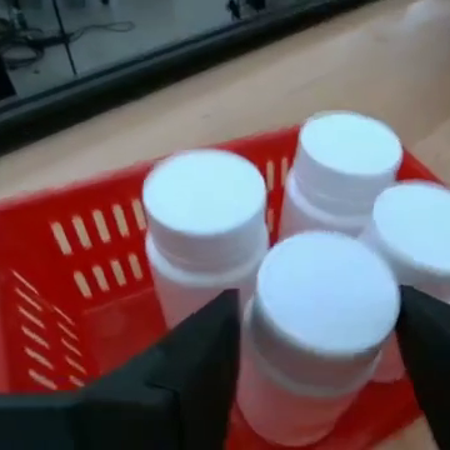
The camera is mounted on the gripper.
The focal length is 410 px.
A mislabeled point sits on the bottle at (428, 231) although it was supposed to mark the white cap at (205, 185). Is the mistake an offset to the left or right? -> right
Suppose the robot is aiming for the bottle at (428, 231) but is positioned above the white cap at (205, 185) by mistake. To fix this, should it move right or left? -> right
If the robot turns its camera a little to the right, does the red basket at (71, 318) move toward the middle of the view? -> no
